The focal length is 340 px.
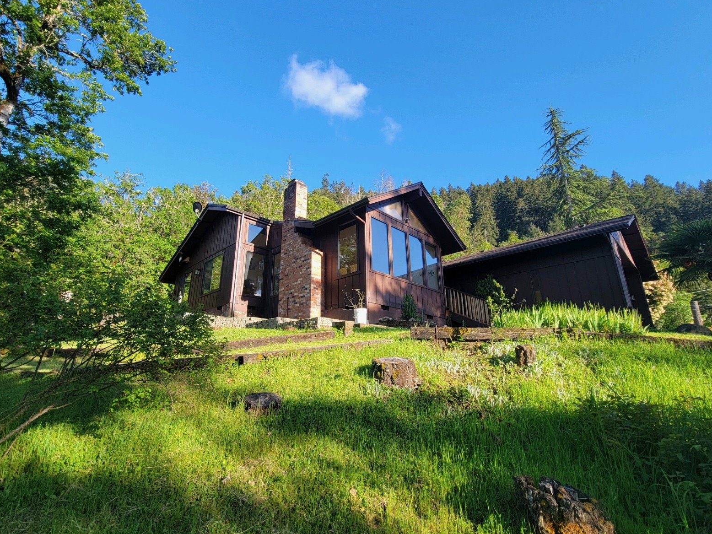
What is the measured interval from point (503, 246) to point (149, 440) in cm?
1627

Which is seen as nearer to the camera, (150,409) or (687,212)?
(150,409)

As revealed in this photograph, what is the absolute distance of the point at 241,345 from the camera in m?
6.32

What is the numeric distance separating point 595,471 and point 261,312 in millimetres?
13227

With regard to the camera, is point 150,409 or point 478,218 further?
point 478,218

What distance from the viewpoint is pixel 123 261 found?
2103cm

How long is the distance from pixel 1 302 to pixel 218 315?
37.2 feet

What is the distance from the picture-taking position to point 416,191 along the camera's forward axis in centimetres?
1344

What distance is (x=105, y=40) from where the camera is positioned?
40.1 feet

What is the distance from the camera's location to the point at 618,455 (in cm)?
252

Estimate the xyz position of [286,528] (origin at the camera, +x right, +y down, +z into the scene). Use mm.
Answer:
(-410, 1507, 1948)

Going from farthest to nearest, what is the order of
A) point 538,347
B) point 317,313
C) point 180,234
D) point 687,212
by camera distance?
point 687,212
point 180,234
point 317,313
point 538,347

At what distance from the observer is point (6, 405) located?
3440 mm

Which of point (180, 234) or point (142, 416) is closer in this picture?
point (142, 416)

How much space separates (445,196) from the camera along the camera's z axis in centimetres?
5736

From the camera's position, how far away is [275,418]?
3261 mm

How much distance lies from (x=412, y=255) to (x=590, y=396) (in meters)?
10.3

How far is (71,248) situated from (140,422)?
15626mm

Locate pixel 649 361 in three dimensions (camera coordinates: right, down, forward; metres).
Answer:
(3.59, 1.16, 4.46)

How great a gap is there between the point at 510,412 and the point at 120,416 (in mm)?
3682

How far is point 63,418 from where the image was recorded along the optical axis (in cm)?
311

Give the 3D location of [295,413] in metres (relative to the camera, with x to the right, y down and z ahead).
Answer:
(-0.62, 1.47, 3.39)

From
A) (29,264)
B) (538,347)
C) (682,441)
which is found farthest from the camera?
(538,347)
